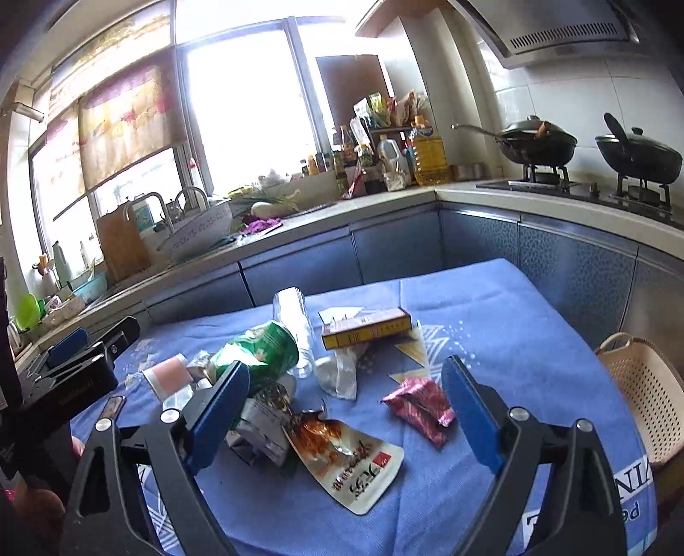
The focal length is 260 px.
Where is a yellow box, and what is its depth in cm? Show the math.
Position in the image: (367, 329)
Opposite edges: (322, 338), (410, 317)
Size in the image = √((410 − 322)² + (338 − 317)²) = 90 px
Actual size ≈ 12.3 cm
Distance = focal length × actual size / size in the image = 260 × 12.3 / 90 = 35.5 cm
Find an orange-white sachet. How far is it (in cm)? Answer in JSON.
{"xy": [350, 462], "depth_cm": 21.7}
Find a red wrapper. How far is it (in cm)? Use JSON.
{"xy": [420, 406], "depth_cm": 24.5}
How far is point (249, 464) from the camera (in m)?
0.237
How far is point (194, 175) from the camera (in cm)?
109.0
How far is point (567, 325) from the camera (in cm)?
26.6
